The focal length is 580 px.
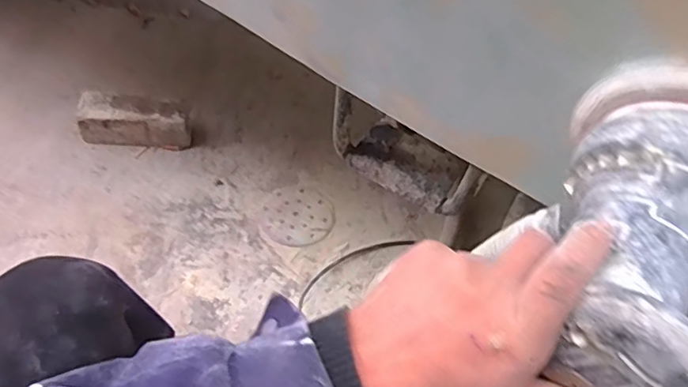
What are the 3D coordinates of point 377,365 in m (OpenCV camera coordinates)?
(0.018, 0.094, 0.314)

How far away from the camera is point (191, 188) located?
3.808ft

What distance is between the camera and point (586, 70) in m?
0.377

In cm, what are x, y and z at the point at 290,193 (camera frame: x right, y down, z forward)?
(-11.1, 0.1, 119.3)

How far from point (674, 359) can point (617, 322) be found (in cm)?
2.7

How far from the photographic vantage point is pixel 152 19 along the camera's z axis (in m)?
1.462

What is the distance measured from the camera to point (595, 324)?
274 millimetres

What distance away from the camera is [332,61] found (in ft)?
1.809

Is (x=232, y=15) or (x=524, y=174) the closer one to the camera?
(x=524, y=174)

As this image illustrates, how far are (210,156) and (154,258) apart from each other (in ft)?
0.900

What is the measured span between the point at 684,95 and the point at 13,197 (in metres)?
1.136

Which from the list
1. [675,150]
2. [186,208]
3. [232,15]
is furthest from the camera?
[186,208]

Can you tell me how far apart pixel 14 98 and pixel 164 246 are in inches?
21.45

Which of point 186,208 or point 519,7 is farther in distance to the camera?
point 186,208

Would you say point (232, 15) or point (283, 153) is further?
point (283, 153)

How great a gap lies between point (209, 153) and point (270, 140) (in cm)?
13.6

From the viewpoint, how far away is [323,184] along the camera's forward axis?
4.007 feet

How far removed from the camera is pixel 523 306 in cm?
28.7

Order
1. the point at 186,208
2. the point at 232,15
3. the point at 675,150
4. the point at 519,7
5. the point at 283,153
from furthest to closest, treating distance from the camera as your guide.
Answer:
the point at 283,153, the point at 186,208, the point at 232,15, the point at 519,7, the point at 675,150

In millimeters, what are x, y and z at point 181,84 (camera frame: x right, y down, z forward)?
(-373, -250, 1322)

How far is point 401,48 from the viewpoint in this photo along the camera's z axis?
1.596ft

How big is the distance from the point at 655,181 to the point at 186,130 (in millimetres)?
1012

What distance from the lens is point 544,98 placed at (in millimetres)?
417
